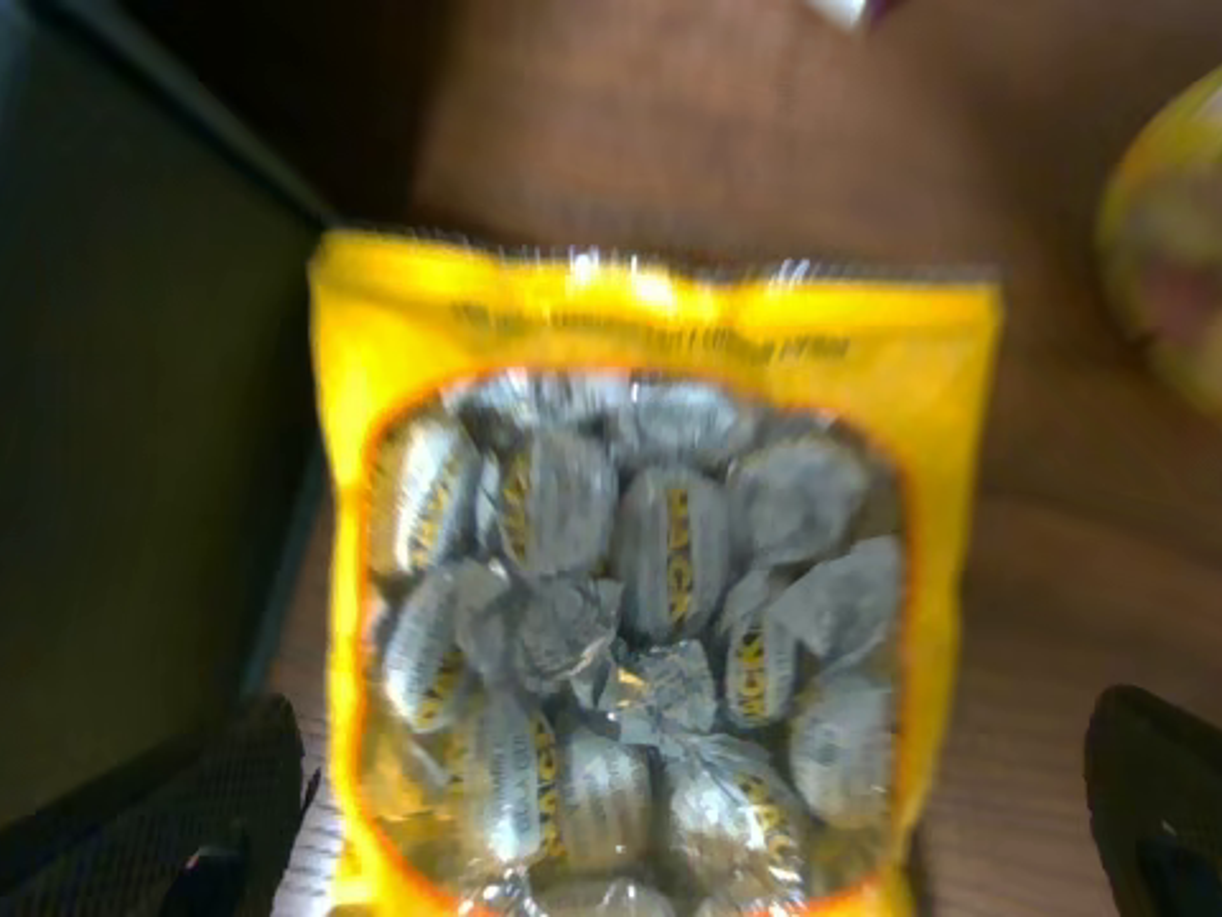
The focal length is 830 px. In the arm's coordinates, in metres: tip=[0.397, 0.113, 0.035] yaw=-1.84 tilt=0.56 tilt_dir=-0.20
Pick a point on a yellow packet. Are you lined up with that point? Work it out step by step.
Yellow packet: at (645, 447)
Where the gripper would land: (683, 733)
Gap right in the image ≈ -0.005 m
Gap up in the image ≈ 0.038 m
Image right, in the arm's axes = (cos(yaw), sin(yaw)) = (cos(-1.84), sin(-1.84)) = (-0.266, -0.964)
Image up, in the arm's axes = (-sin(yaw), cos(yaw)) = (0.964, -0.266)
Move = gap right * image right + gap up * image up = -0.005 * (-0.266, -0.964) + 0.038 * (0.964, -0.266) = (0.038, -0.005) m
New position = tip + move = (0.397, 0.113) + (0.038, -0.005) = (0.435, 0.108) m
Distance to move = sqrt(0.038^2 + (-0.005)^2) = 0.038 m
Lined up (within 0.02 m)? 0.038 >= 0.02, so no
